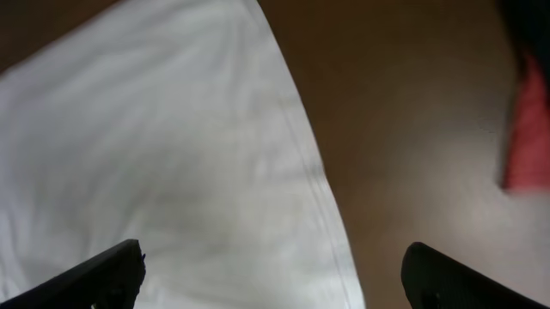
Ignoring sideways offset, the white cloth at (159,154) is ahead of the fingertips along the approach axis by 9 in.
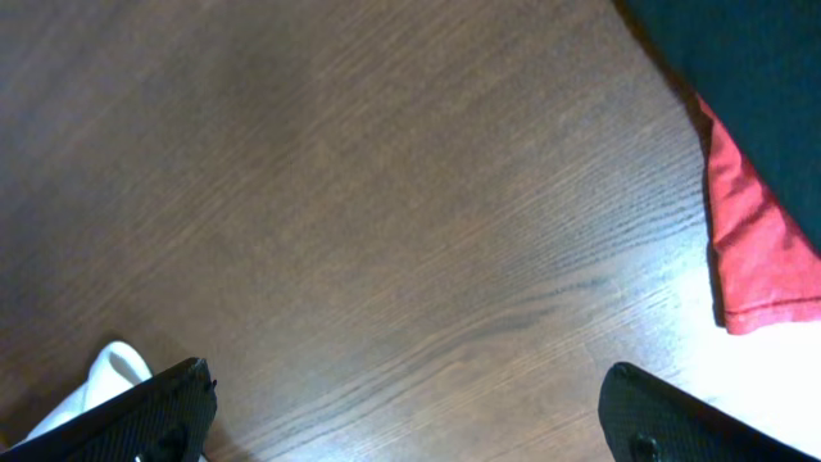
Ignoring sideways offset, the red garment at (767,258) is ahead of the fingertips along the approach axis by 5 in.
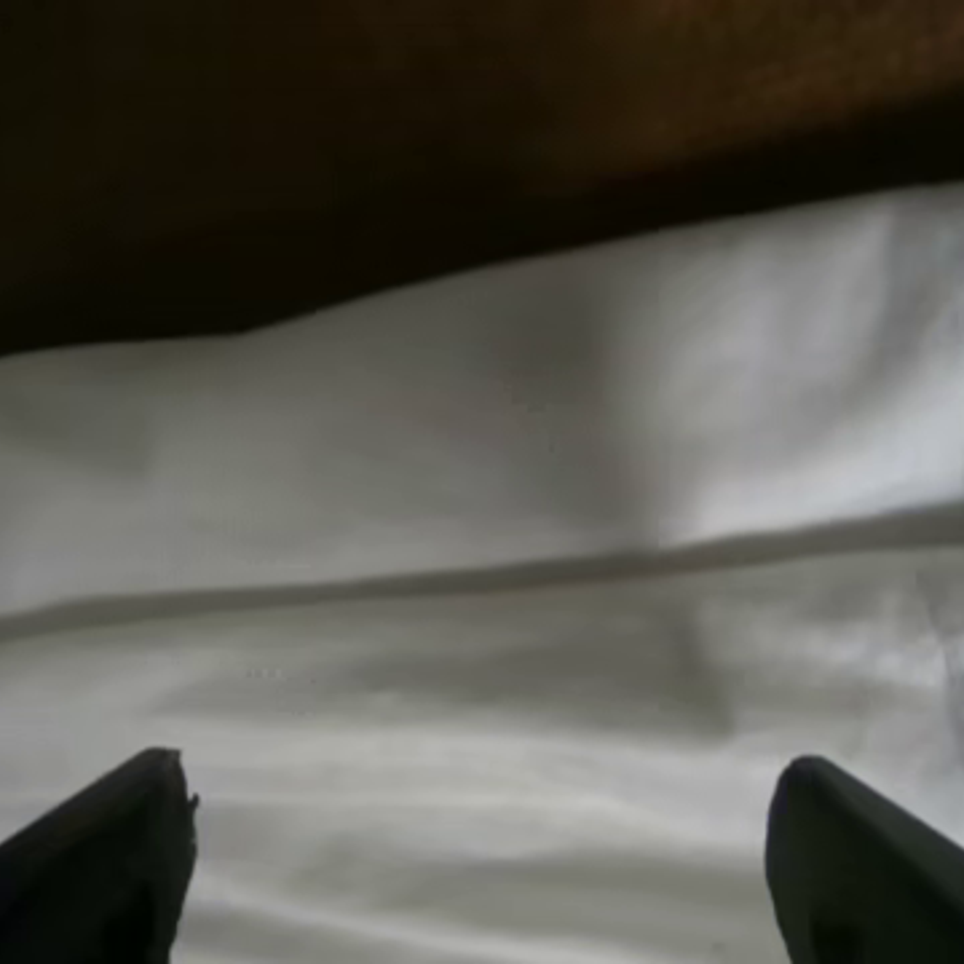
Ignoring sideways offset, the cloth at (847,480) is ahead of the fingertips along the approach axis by 2 in.
